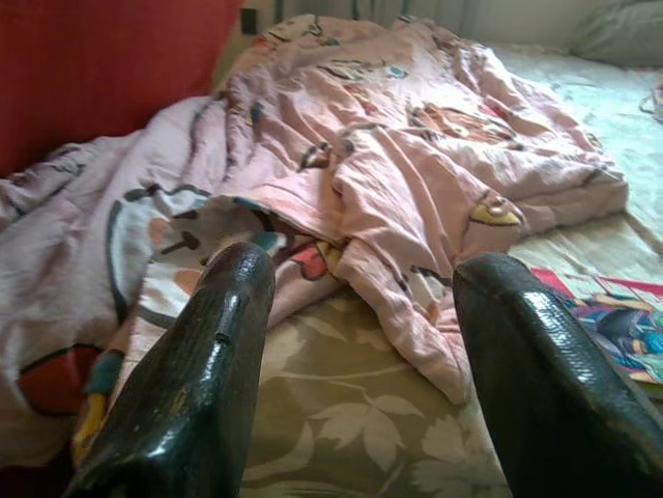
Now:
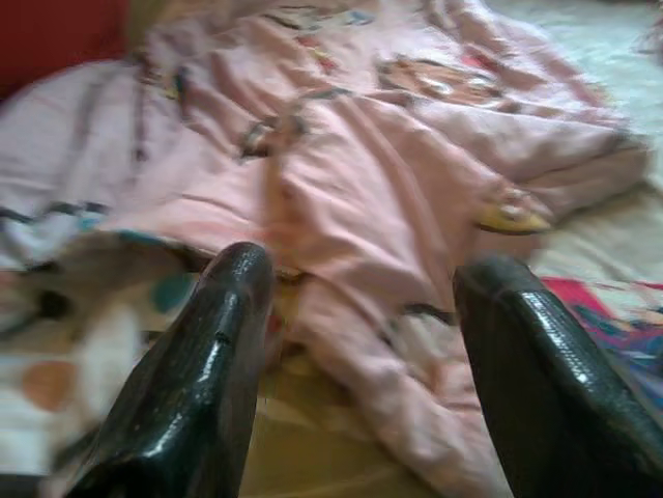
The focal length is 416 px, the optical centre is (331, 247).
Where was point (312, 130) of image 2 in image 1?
[356, 149]
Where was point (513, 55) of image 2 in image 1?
[524, 108]
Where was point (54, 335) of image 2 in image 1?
[190, 257]
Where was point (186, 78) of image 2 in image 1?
[260, 111]
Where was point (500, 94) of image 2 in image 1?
[510, 138]
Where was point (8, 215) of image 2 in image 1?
[159, 188]
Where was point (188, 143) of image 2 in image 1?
[263, 156]
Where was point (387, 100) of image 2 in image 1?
[413, 133]
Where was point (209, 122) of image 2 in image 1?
[277, 144]
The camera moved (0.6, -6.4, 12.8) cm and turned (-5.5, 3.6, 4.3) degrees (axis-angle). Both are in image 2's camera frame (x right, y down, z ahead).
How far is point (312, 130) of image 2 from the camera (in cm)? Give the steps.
Match in image 1: (356, 149)
Lens distortion: small
With the camera's turn undone = (356, 149) rotated by (5.5, -3.6, -4.3) degrees = (321, 105)
Parallax in y = 105 − 130 = -25 px
Pixels from centre = 105 − 247 = -142 px
Depth = (focal length × move down − pixels from centre × move ahead) / parallax = (416 × (-6.4) − (-142) × 12.8) / (-25) = (-2662.4 − (-1817.6)) / (-25) = -844.8 / (-25) = 33.8 cm
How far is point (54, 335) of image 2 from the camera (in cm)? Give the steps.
Match in image 1: (190, 257)
Lens distortion: small
With the camera's turn undone = (190, 257) rotated by (5.5, -3.6, -4.3) degrees = (160, 229)
Parallax in x = 160 − 54 = 106 px
Pixels from centre = 160 − 331 = -171 px
Depth = (focal length × move right − pixels from centre × move ahead) / parallax = (416 × 0.6 − (-171) × 12.8) / 106 = (249.6 − (-2188.8)) / 106 = 2438.4 / 106 = 23.0 cm
